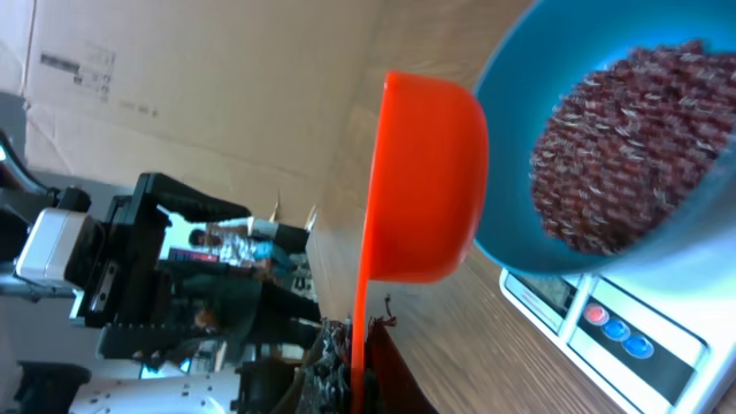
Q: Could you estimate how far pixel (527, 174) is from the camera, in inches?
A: I'd say 10.5 in.
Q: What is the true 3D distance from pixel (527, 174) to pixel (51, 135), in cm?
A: About 100.9 cm, straight-line.
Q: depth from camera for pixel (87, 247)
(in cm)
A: Its depth is about 24.5 cm.
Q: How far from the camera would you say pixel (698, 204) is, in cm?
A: Pixel (698, 204) sits about 12.6 cm away.
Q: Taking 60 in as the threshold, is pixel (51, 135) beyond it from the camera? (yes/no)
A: no
